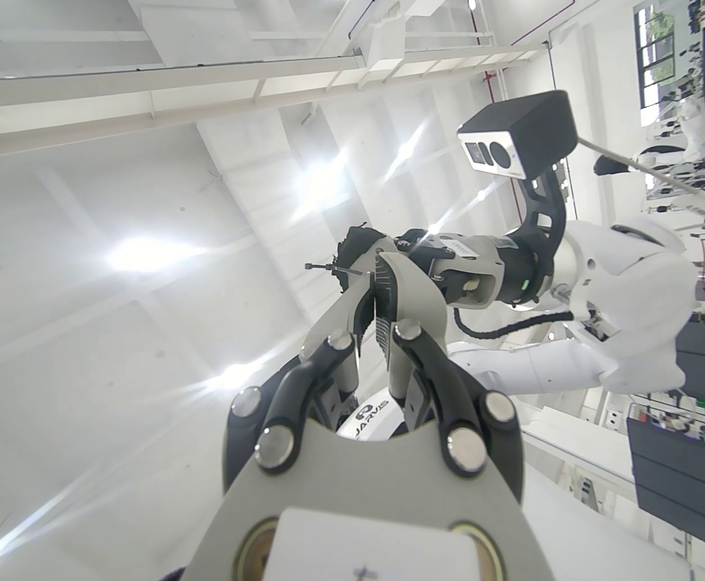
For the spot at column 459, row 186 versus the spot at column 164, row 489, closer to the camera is the spot at column 164, row 489.
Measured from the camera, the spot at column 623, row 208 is 406 cm away.
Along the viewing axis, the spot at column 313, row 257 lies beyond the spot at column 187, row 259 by 48 cm.
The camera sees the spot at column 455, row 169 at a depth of 406 cm.
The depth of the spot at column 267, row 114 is 239 cm.
